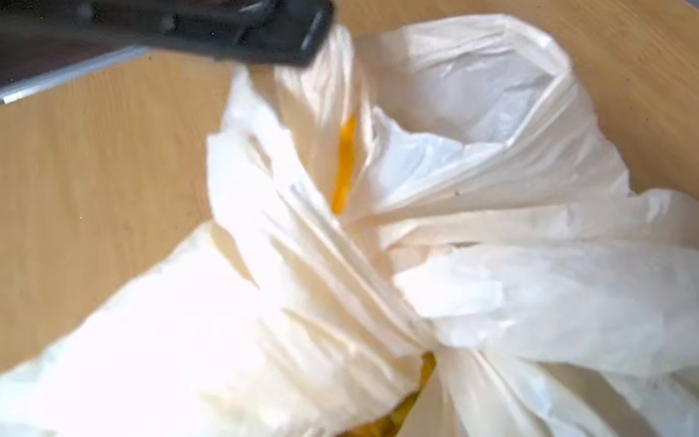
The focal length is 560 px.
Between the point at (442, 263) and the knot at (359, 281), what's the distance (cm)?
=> ~2.0 centimetres
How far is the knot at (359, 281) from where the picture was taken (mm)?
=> ~121 millimetres
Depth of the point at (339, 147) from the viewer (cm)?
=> ~12.4 centimetres
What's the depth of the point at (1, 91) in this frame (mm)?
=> ~597 millimetres
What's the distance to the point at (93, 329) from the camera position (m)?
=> ~0.122 metres
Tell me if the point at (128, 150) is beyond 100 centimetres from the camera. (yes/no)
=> No
